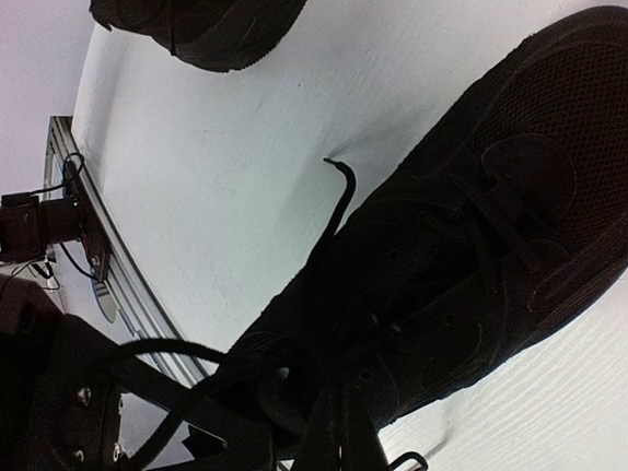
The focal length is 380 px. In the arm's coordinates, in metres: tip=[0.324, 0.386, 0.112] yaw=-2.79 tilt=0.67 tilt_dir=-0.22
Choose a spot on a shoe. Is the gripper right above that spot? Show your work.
Shoe: pixel (217, 6)
Going straight down, the gripper lands at: (380, 370)
Offset right in the picture ≈ -0.118 m
Offset up in the picture ≈ 0.153 m
Picture right, in the arm's axes = (cos(yaw), sin(yaw)) = (cos(-2.79), sin(-2.79)) = (-0.939, -0.344)
Picture up, in the arm's axes = (-sin(yaw), cos(yaw)) = (0.344, -0.939)
Move = offset right · picture right + offset up · picture up = -0.118 · (-0.939, -0.344) + 0.153 · (0.344, -0.939) = (0.163, -0.103) m
Goal = tip + move = (0.324, 0.386) + (0.163, -0.103) = (0.487, 0.283) m
Length of the move = √(0.163² + (-0.103)²) = 0.193 m
Lined up (within 0.02 m)? 0.193 ≥ 0.02, so no
